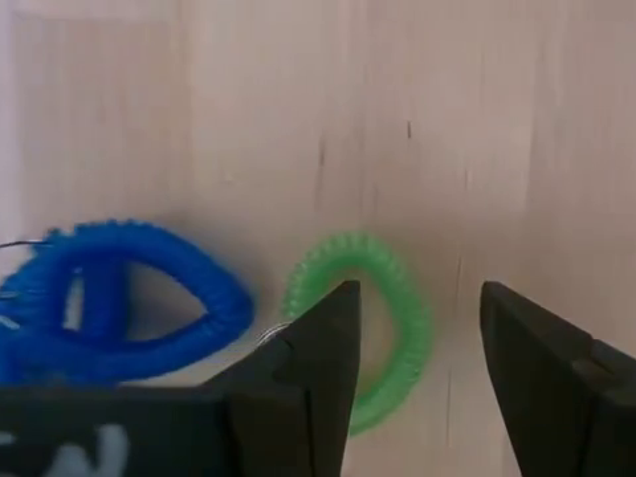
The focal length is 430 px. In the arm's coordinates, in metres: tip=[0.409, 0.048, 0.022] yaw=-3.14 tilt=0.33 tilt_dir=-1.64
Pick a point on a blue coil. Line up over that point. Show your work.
Blue coil: at (32, 353)
Spot straight below the gripper: (416, 302)
Error right in the image ≈ -0.101 m
Error up in the image ≈ -0.012 m
Image right, in the arm's axes = (cos(yaw), sin(yaw)) = (cos(-3.14), sin(-3.14)) = (-1.000, -0.002)
Image up, in the arm's axes = (-sin(yaw), cos(yaw)) = (0.002, -1.000)
Move = error right × image right + error up × image up = -0.101 × (-1.000, -0.002) + (-0.012) × (0.002, -1.000) = (0.101, 0.012) m
Goal = tip + move = (0.409, 0.048) + (0.101, 0.012) = (0.510, 0.060) m
Distance to move = √(0.101² + 0.012²) = 0.102 m
Lined up before the move (within 0.02 m)? 0.102 ≥ 0.02, so no
